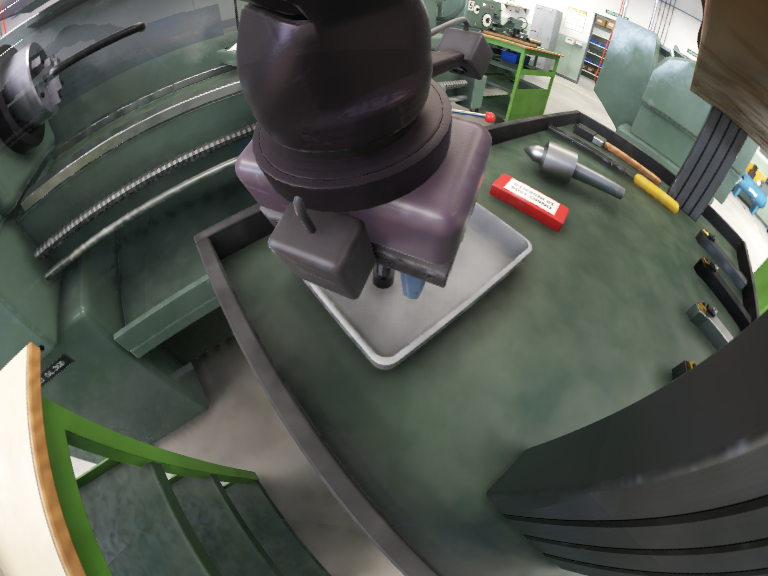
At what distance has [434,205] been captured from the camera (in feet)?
0.288

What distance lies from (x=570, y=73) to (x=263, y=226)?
8854 millimetres

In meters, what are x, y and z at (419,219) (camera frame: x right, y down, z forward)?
(0.011, -0.021, 0.090)

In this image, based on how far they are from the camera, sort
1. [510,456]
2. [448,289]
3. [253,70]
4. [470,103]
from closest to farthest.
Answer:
1. [253,70]
2. [510,456]
3. [448,289]
4. [470,103]

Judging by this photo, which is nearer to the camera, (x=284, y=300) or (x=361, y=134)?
(x=361, y=134)

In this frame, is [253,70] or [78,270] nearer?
[253,70]

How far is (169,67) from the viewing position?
636mm

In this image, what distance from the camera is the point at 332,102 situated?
0.061 meters

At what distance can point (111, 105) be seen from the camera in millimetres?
571

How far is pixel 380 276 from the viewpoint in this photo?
8.28 inches

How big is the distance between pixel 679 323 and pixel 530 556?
27.1cm

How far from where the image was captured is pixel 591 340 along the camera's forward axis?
0.652 feet

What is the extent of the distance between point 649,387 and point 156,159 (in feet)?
2.695

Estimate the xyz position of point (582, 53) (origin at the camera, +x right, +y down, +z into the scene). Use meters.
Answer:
(4.863, -5.745, 4.726)

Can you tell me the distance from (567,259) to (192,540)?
1.844ft

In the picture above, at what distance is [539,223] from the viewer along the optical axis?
27.9 cm

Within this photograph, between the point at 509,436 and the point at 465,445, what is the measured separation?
2.9cm

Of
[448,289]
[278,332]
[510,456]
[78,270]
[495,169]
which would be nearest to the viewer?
[510,456]

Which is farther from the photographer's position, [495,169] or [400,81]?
[495,169]

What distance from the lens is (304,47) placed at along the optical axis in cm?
4.6

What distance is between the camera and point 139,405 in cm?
64.2

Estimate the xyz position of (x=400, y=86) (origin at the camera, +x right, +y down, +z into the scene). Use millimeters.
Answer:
(4, -51, 66)

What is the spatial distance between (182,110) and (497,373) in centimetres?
66.2
